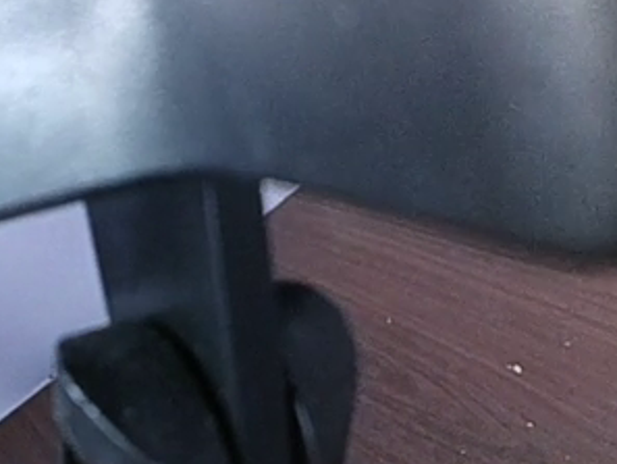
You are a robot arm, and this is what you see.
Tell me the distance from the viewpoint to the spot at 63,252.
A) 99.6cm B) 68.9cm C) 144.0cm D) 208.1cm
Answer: B
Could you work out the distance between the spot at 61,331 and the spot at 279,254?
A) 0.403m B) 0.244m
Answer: B
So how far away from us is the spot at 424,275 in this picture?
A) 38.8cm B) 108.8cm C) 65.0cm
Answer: C
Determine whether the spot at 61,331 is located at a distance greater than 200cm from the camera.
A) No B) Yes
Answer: A
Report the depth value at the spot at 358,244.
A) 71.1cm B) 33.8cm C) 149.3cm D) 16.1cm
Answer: A
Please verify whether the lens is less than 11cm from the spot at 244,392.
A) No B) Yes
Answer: B
